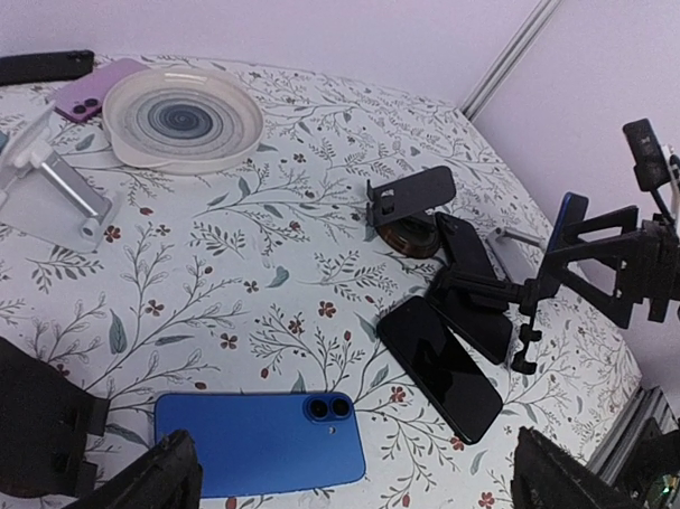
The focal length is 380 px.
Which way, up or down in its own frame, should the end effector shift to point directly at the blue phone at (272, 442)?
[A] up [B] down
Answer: [B] down
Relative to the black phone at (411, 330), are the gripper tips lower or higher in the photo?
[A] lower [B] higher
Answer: [A] lower
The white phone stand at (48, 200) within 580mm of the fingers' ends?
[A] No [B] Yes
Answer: [B] Yes
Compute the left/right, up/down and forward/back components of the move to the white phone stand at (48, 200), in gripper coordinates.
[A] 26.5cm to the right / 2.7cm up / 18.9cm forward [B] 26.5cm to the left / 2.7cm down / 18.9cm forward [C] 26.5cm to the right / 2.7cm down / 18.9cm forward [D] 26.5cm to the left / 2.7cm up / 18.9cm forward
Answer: [D] 26.5cm to the left / 2.7cm up / 18.9cm forward
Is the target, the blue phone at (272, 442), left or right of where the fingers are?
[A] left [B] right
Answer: [A] left
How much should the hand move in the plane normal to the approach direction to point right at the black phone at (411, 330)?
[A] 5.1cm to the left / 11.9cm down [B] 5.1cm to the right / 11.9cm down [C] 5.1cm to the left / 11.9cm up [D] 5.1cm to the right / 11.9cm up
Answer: [B] 5.1cm to the right / 11.9cm down
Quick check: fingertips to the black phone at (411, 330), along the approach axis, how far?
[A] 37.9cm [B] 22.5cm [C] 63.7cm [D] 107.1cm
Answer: [B] 22.5cm
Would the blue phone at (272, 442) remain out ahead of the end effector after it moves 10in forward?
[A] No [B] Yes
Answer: [A] No
